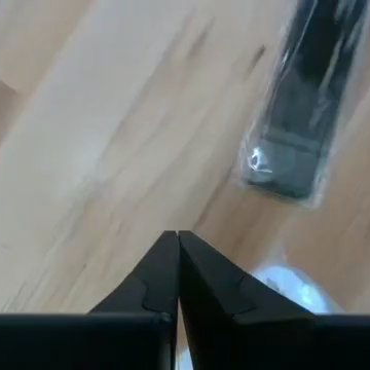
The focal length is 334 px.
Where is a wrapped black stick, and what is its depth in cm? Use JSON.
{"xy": [304, 124], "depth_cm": 14.8}
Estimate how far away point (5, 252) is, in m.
0.157
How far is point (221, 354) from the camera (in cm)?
6.3
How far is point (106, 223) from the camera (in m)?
0.154
